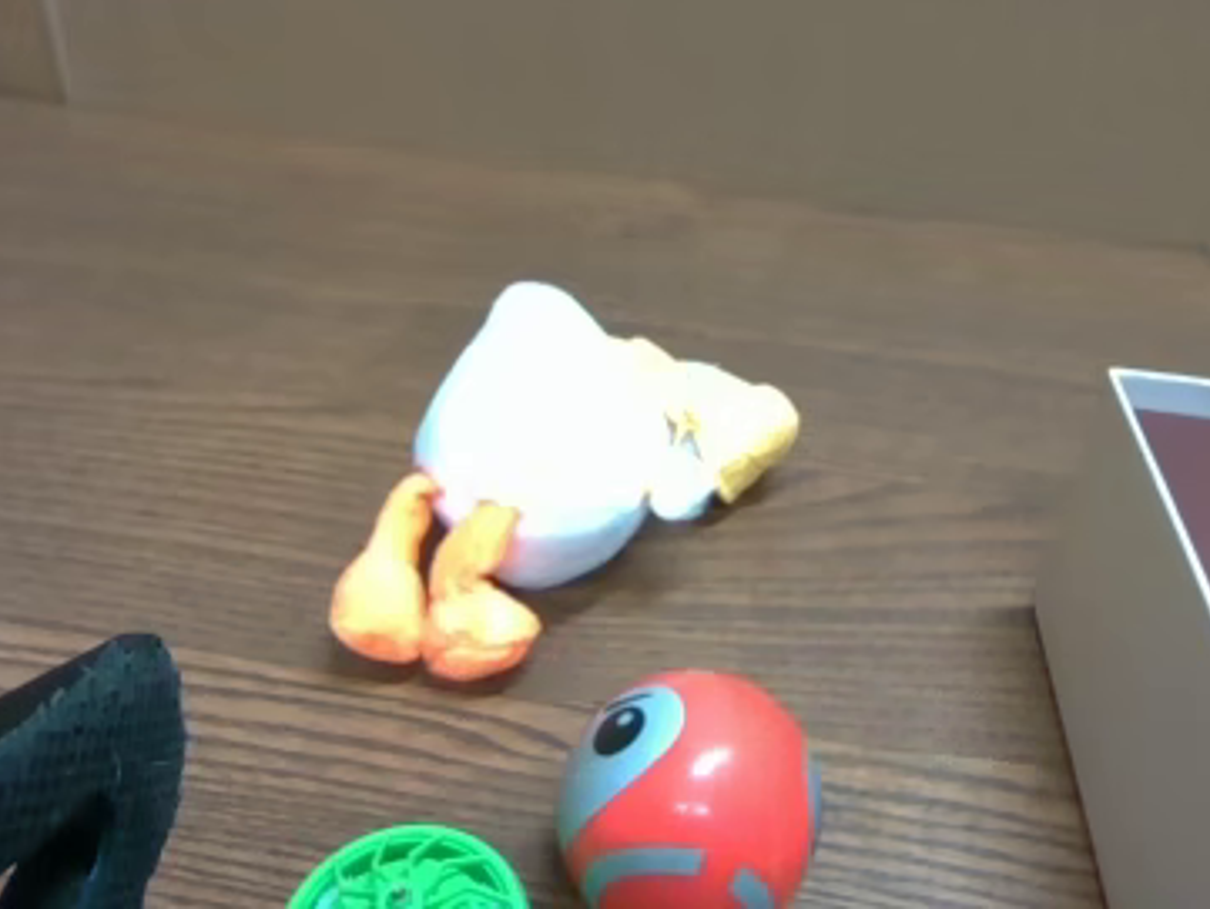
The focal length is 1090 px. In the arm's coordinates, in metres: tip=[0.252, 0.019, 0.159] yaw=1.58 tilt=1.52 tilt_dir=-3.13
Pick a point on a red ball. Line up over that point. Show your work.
Red ball: pixel (688, 806)
Going straight down, the gripper lands: below the picture
Error right in the picture ≈ 0.008 m
Error up in the picture ≈ 0.075 m
Picture right, in the arm's axes = (cos(yaw), sin(yaw)) = (cos(1.58), sin(1.58)) = (-0.009, 1.000)
Picture up, in the arm's axes = (-sin(yaw), cos(yaw)) = (-1.000, -0.009)
Move = error right · picture right + error up · picture up = 0.008 · (-0.009, 1.000) + 0.075 · (-1.000, -0.009) = (-0.075, 0.007) m
Goal = tip + move = (0.252, 0.019) + (-0.075, 0.007) = (0.177, 0.026) m
Length of the move = √((-0.075)² + 0.007²) = 0.075 m
Lined up already (within 0.02 m)? 0.075 ≥ 0.02, so no
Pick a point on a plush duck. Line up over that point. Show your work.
Plush duck: pixel (584, 434)
Going straight down, the gripper lands: below the picture
Error right in the picture ≈ -0.027 m
Error up in the picture ≈ 0.192 m
Picture right, in the arm's axes = (cos(yaw), sin(yaw)) = (cos(1.58), sin(1.58)) = (-0.009, 1.000)
Picture up, in the arm's axes = (-sin(yaw), cos(yaw)) = (-1.000, -0.009)
Move = error right · picture right + error up · picture up = -0.027 · (-0.009, 1.000) + 0.192 · (-1.000, -0.009) = (-0.192, -0.029) m
Goal = tip + move = (0.252, 0.019) + (-0.192, -0.029) = (0.060, -0.010) m
Length of the move = √((-0.192)² + (-0.029)²) = 0.194 m
Lined up already (within 0.02 m)? 0.194 ≥ 0.02, so no
